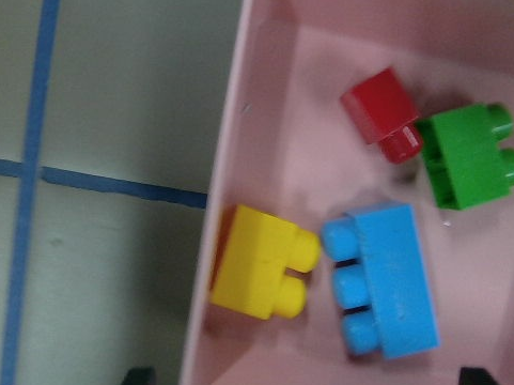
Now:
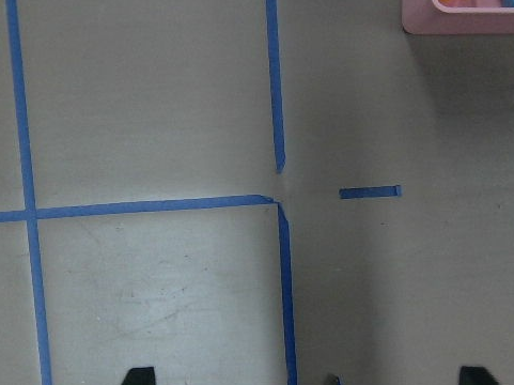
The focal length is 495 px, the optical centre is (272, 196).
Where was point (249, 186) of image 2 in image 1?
out of view
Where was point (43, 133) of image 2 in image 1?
out of view
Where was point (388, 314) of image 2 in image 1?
out of view
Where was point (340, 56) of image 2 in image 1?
[104, 347]
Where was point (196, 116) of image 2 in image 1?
out of view
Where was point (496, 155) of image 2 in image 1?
out of view
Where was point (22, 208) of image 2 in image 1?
out of view
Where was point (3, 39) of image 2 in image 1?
out of view
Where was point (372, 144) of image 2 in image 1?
out of view
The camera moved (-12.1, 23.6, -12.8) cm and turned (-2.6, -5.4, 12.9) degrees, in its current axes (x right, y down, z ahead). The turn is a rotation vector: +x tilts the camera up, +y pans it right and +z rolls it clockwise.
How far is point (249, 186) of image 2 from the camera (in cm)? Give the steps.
Match in image 1: out of view, so can't triangulate
Depth ~ 47.6 cm
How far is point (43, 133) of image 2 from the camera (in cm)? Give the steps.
Match in image 1: out of view, so can't triangulate
Depth ~ 46.5 cm
